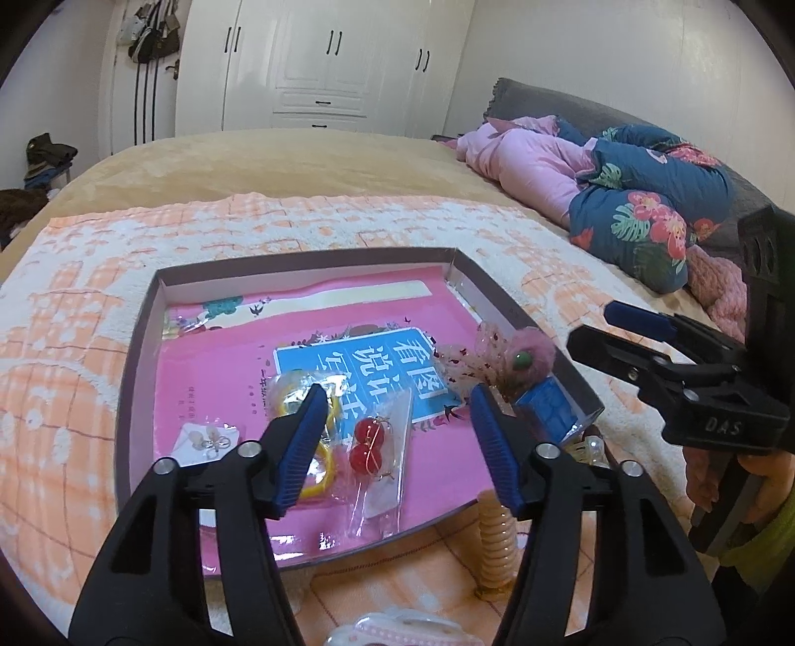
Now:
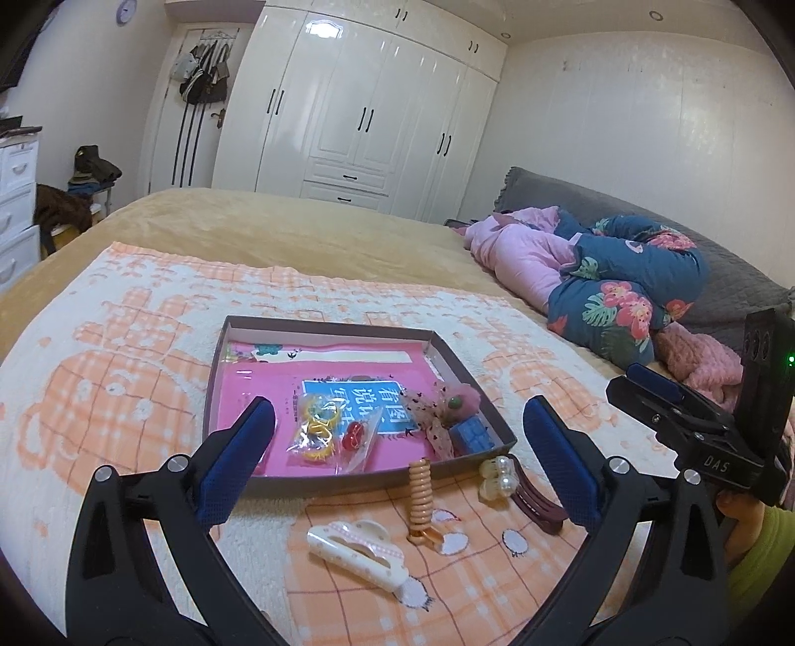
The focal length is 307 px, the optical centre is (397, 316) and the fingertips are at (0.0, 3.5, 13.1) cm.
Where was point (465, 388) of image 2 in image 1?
[533, 336]
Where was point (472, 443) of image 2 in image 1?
[551, 421]
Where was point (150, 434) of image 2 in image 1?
[73, 486]
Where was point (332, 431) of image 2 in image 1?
[330, 436]
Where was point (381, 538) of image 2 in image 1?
[446, 632]
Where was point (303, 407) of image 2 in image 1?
[278, 399]
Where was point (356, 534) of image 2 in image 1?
[405, 633]
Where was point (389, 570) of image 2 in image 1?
out of view
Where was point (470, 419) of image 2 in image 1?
[544, 384]
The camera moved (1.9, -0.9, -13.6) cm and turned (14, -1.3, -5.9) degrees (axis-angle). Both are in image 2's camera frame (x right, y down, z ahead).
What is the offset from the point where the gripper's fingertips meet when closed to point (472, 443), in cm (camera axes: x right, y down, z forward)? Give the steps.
In image 1: (551, 421)
Lens distortion: large, but it has little effect on this depth
With the camera's turn undone = (551, 421) rotated by (-14, 1.3, 5.9) degrees = (564, 536)
Shift in y = 536 - 443 = 93 px
Pixels from centre = 536 - 316 = 220 px
Depth = (focal length * move down - pixels from centre * move ahead) / shift = (307 * (-0.9) - 220 * (-13.6)) / 93 = (-276.3 - (-2992)) / 93 = 2715.7 / 93 = 29.2 cm
Right of the camera ≈ 7.8 cm
Down from the camera ≈ 13.0 cm
From the fingertips = (right, down, depth) - fingertips = (7.8, 13.0, 29.2) - (0.0, 3.5, 13.1) = (7.8, 9.5, 16.1) cm
Would closing now pinch that exact spot? no
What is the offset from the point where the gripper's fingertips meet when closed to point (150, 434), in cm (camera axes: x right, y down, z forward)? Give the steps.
In image 1: (73, 486)
Lens distortion: too large to triangulate
Depth ≈ 19.4 cm
Right of the camera ≈ -22.3 cm
Down from the camera ≈ 10.7 cm
From the fingertips = (right, down, depth) - fingertips = (-22.3, 10.7, 19.4) - (0.0, 3.5, 13.1) = (-22.3, 7.2, 6.3) cm
Would closing now pinch that exact spot? no
